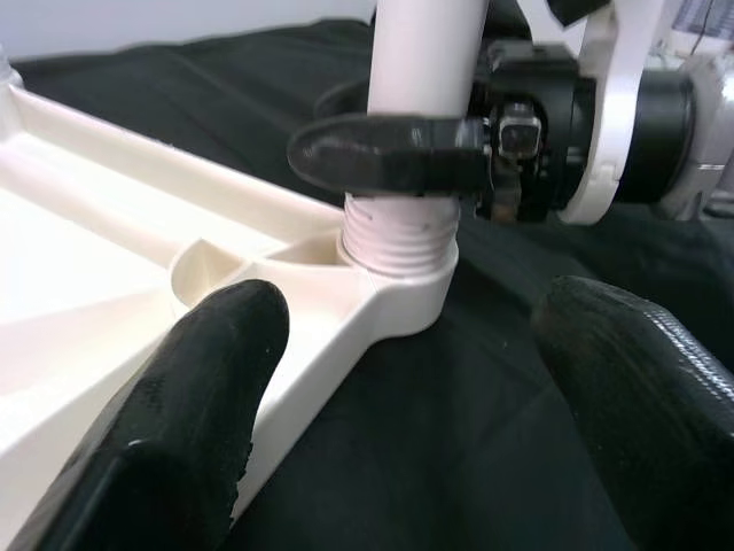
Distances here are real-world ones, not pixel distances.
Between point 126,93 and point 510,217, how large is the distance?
355mm

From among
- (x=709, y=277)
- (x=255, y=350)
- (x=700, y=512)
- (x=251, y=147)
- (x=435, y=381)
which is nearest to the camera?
(x=700, y=512)

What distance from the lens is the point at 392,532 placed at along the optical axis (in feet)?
0.475

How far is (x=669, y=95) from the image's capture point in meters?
0.155

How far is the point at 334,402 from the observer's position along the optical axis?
18.2 centimetres

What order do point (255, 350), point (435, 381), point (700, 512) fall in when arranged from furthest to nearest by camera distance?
point (435, 381)
point (255, 350)
point (700, 512)

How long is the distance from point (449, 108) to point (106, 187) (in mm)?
214

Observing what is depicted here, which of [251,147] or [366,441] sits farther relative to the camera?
[251,147]

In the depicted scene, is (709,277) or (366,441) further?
(709,277)

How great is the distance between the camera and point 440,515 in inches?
5.88

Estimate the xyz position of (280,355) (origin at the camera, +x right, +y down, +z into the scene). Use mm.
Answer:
(-19, 16, 97)

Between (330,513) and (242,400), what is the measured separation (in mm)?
94

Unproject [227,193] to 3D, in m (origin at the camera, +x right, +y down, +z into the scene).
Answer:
(-0.081, -0.047, 0.258)

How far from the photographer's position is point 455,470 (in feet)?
0.532

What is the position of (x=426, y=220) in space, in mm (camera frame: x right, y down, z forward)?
(22, -23, 185)

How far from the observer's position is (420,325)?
0.699 feet

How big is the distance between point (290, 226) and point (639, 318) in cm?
19.5

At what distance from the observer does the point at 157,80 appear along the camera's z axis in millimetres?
408

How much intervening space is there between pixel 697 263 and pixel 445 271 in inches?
7.28

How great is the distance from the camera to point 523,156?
0.157 metres

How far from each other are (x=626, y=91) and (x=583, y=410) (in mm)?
114

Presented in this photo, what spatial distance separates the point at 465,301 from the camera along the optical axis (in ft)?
0.770

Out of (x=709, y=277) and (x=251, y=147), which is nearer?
(x=709, y=277)
